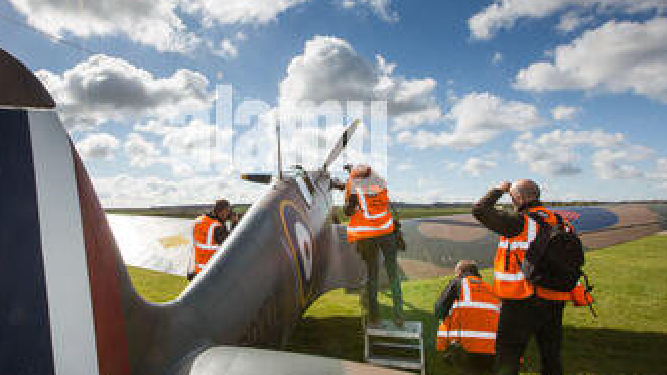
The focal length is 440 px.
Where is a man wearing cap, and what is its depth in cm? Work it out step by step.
Location: (373, 234)
Opposite edges: (359, 166), (397, 325)
Apparent size = √((397 − 359)² + (325 − 166)²) = 163 px
Actual size ≈ 174.1 cm
Depth = focal length × actual size ÷ apparent size = 440 × 174.1 ÷ 163 = 470.0 cm
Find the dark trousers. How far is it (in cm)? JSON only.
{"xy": [547, 343], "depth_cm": 323.4}
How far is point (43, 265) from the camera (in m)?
1.682
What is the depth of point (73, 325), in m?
1.735
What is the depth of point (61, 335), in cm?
169.8
